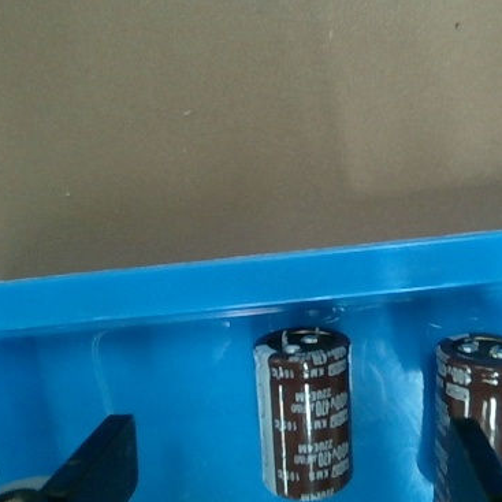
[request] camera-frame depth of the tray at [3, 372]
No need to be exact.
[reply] 7 inches
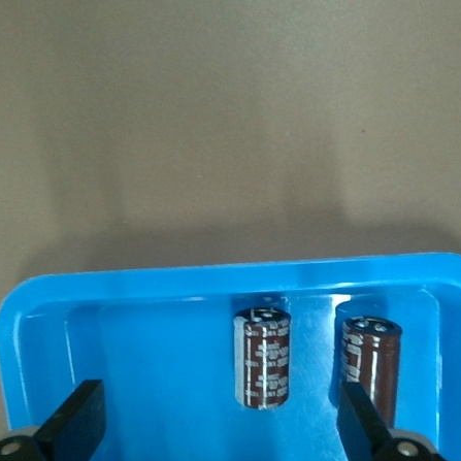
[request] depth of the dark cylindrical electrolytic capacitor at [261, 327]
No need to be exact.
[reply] 8 inches
